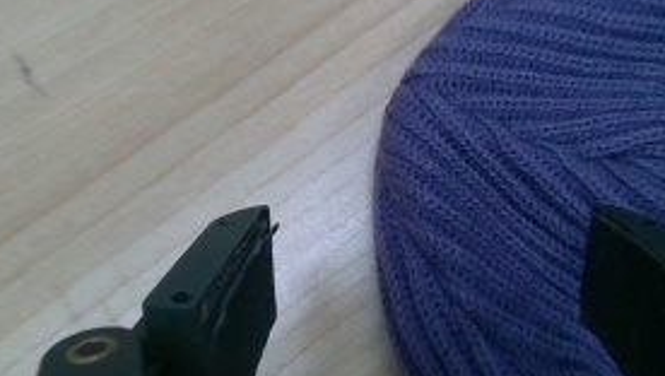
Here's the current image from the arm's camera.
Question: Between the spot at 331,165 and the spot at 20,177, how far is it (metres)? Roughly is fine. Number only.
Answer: 0.09

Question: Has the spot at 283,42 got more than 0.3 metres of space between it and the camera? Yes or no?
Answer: no

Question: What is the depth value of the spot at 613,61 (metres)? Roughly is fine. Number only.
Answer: 0.14

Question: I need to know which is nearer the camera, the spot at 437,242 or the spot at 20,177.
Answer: spot at 437,242

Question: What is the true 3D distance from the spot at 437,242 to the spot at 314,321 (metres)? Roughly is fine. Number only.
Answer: 0.04

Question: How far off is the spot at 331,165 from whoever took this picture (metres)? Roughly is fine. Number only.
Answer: 0.15

